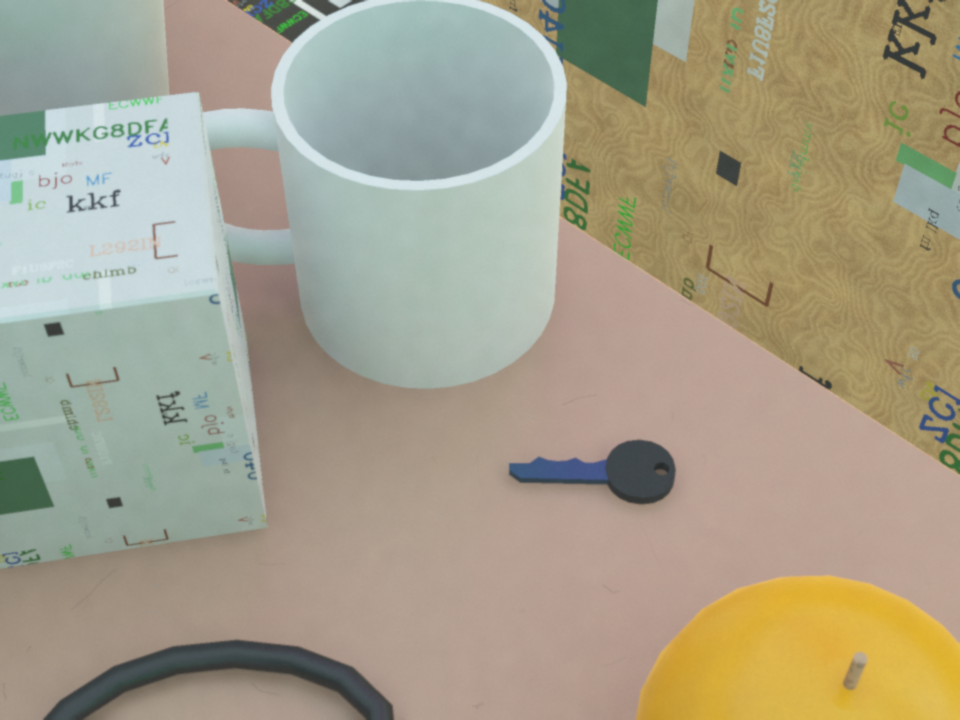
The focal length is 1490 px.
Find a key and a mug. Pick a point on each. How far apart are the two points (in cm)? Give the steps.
Key: pixel (614, 471), depth ≈ 38.6 cm
Mug: pixel (414, 244), depth ≈ 36.3 cm
Difference in the image plane ≈ 7.7 cm
Depth difference = 38.6 - 36.3 = 2.3 cm
Distance = sqrt(difference in the image plane^2 + depth difference^2) = sqrt(7.7^2 + 2.3^2) = 8.0 cm
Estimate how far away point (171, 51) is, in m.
0.497
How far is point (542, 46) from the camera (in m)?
0.381
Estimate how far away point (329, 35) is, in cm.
38.9
